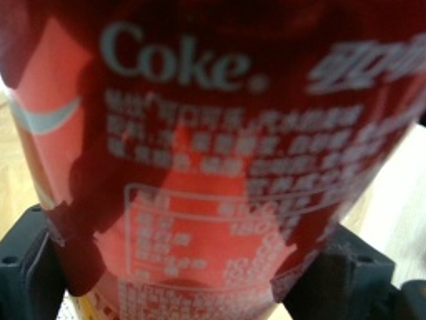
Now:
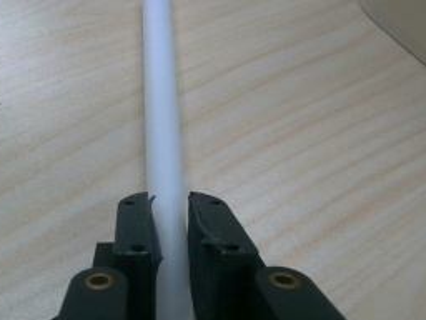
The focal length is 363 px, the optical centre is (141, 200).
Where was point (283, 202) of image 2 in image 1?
out of view
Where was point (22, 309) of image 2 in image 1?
out of view
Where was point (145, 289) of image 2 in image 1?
on the gripper
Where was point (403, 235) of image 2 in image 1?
out of view
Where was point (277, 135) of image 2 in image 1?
out of view
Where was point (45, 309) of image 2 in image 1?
out of view
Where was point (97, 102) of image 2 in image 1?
out of view
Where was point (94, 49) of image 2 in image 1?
out of view
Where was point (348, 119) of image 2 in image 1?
out of view
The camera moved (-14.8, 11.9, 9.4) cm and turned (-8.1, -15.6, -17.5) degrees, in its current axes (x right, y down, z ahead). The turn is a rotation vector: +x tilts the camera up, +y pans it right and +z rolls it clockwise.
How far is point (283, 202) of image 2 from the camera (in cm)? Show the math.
Match in image 1: out of view, so can't triangulate
Depth by eye ~ 12.2 cm
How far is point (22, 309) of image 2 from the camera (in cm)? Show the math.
Match in image 1: out of view, so can't triangulate
Depth by eye ~ 10.6 cm
